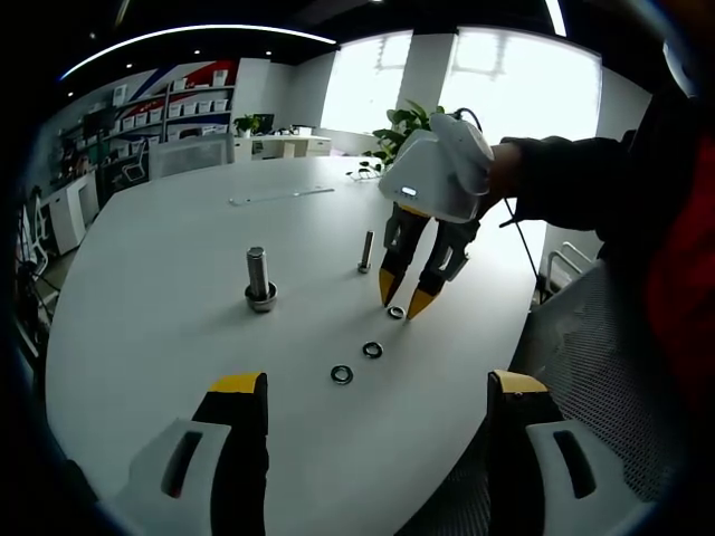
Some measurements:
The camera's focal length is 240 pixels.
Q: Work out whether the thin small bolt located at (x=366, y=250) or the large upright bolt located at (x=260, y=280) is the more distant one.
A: the thin small bolt
